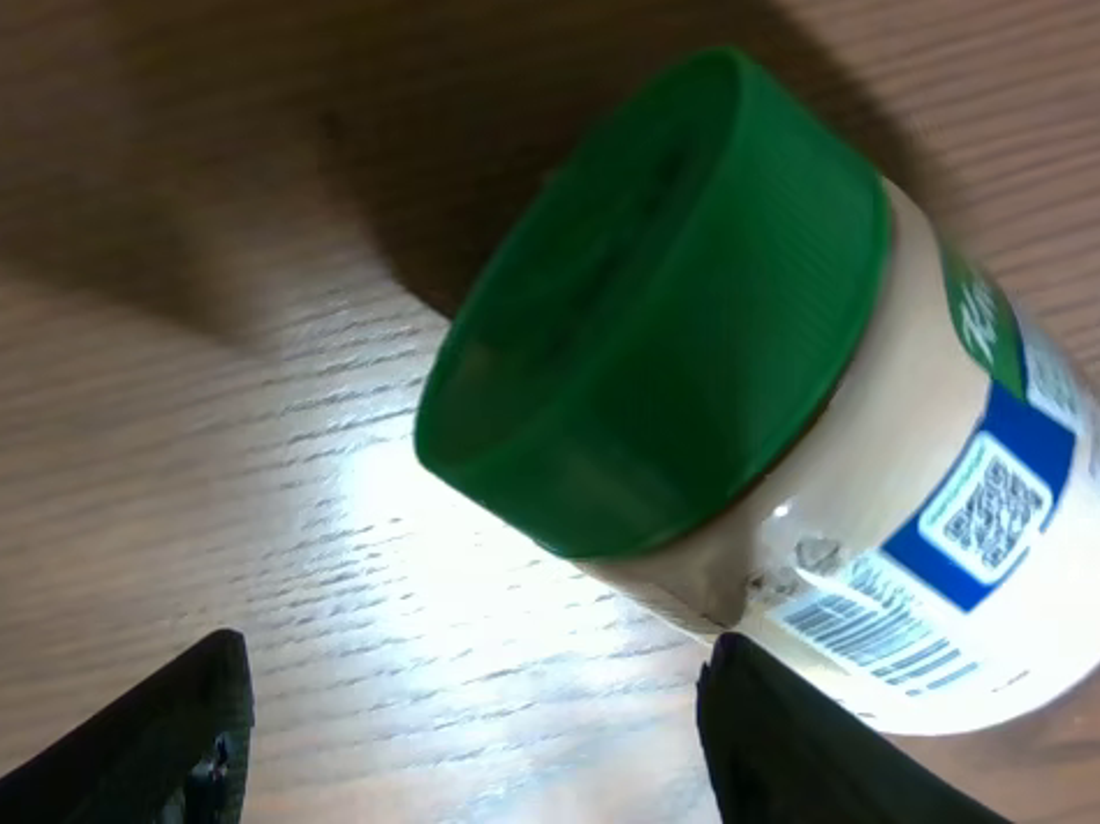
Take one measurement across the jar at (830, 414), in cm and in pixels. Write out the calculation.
Physical size ≈ 6.0 cm
Edges: (656, 612), (966, 260)
Apparent size = √((966 − 656)² + (612 − 260)²) = 469 px
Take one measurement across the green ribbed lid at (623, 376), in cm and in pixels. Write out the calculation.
Physical size ≈ 6.1 cm
Edges: (514, 526), (813, 119)
Apparent size = √((813 − 514)² + (526 − 119)²) = 505 px
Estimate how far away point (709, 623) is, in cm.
9.7
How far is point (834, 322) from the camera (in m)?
0.082
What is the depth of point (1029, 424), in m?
0.092
